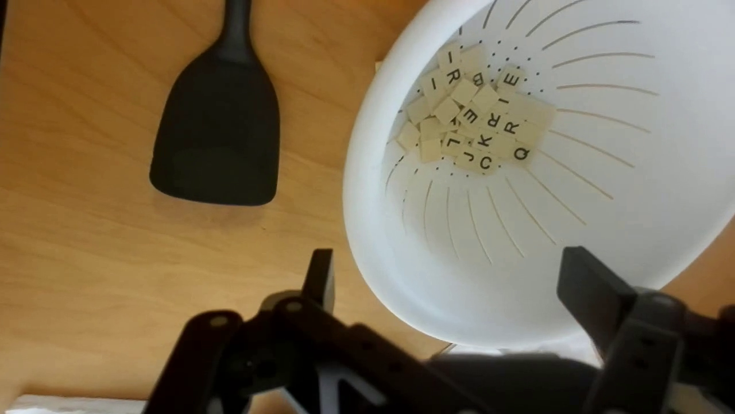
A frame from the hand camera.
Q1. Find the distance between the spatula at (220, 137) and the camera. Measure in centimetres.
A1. Roughly 32.5 cm.

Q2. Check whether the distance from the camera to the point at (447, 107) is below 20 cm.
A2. no

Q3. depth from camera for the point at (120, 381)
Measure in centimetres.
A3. It's roughly 46.9 cm from the lens.

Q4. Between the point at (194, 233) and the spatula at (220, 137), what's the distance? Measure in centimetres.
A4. Best guess: 11.7 cm.

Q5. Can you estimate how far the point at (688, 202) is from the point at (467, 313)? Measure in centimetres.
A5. roughly 17.3 cm

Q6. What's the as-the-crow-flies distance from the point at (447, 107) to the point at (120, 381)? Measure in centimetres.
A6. 45.6 cm or so.

